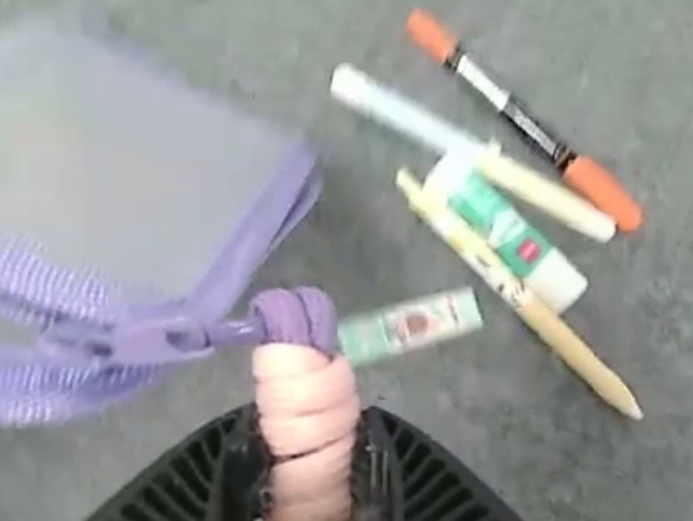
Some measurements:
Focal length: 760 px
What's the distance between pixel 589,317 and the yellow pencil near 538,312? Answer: roughly 2.4 centimetres
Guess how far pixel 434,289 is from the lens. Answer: roughly 31.7 centimetres
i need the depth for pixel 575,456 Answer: roughly 30.4 centimetres
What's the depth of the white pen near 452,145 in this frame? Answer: roughly 33.3 centimetres
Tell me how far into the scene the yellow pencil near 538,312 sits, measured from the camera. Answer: roughly 31.5 centimetres
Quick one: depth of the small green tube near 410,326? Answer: roughly 31.1 centimetres
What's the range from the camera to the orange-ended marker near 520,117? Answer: roughly 34.3 centimetres
